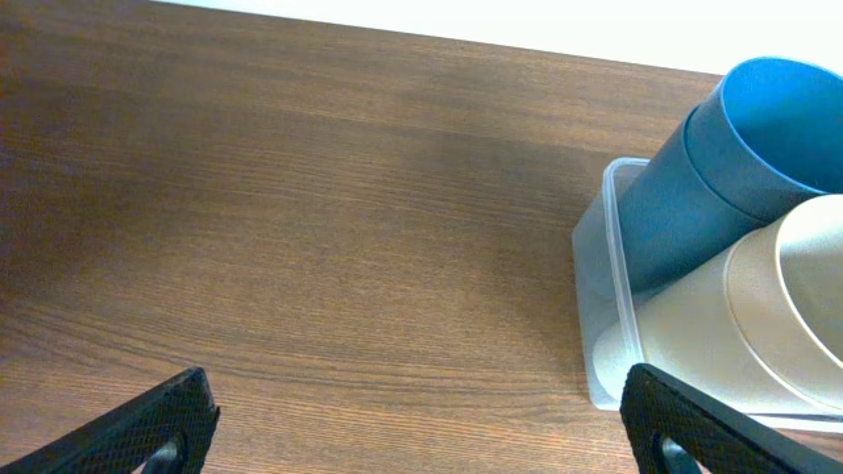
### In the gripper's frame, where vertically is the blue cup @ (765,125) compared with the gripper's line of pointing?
up 2.1 centimeters

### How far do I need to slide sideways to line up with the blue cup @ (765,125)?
right 20.8 centimeters

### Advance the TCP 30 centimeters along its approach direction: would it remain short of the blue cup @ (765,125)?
no

